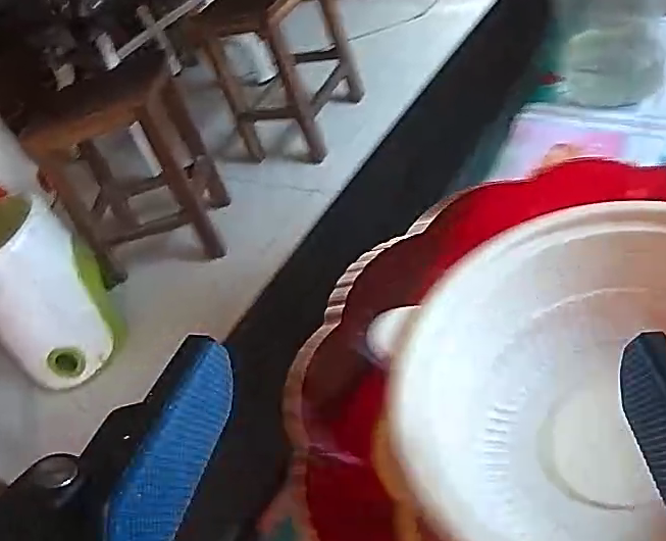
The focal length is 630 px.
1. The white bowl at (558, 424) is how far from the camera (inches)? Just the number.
8.4
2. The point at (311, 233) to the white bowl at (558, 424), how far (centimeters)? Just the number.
17.3
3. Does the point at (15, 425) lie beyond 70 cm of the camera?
Yes.
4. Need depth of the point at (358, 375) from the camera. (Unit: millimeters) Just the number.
228
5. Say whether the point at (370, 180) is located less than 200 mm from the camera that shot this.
No.
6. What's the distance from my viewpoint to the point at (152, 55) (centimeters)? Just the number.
145.2
